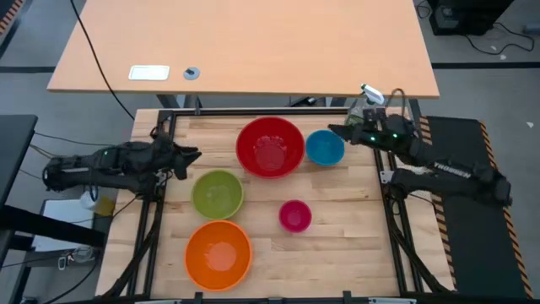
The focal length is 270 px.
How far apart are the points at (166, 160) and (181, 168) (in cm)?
7.0
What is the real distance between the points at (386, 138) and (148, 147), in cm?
64.5
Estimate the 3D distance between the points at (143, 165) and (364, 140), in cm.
62.6
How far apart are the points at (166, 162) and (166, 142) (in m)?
0.06
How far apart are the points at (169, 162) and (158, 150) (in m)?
0.05
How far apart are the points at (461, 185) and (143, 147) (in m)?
0.91
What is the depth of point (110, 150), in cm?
72.3
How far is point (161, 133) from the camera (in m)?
0.76
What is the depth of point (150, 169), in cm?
76.3
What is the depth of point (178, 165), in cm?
73.6
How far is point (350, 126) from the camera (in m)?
0.78
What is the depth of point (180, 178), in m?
0.76
